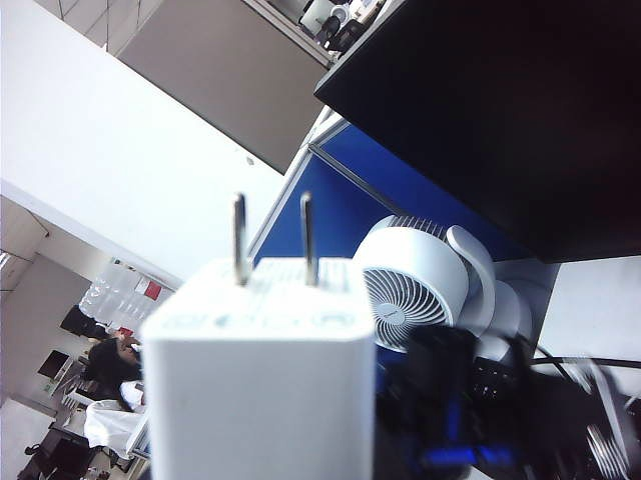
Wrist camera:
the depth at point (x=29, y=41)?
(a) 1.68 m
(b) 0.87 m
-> (a) 1.68 m
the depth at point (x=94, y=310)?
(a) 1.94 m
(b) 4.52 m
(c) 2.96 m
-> (a) 1.94 m
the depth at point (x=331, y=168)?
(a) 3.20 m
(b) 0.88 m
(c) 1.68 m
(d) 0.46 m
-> (b) 0.88 m
